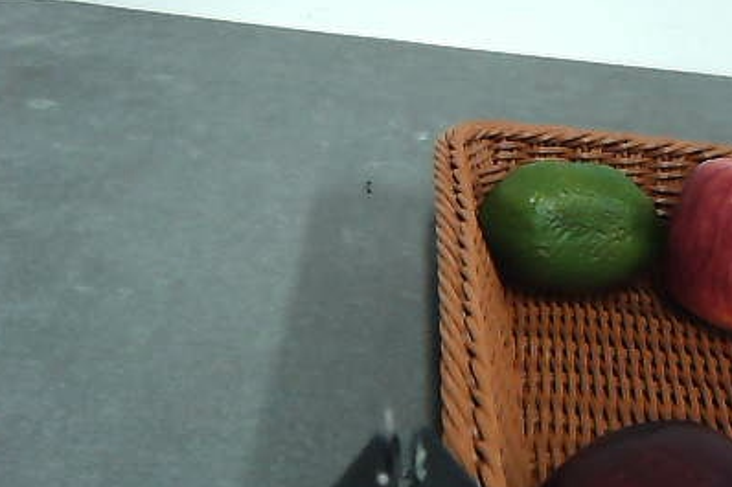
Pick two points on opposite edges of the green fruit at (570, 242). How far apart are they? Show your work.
Actual size ≈ 6.0 cm
Endpoints: (570, 160), (570, 296)
Size in the image = 296 - 160 = 136 px
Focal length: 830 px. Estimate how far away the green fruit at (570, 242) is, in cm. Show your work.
Depth = focal length × actual size / size in the image = 830 × 6.0 / 136 = 36.6 cm
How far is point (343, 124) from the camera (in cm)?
55.3
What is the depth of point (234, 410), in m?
0.306
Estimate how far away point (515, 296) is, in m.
0.373
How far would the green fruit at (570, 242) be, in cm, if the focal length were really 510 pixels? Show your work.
Depth = focal length × actual size / size in the image = 510 × 6.0 / 136 = 22.5 cm
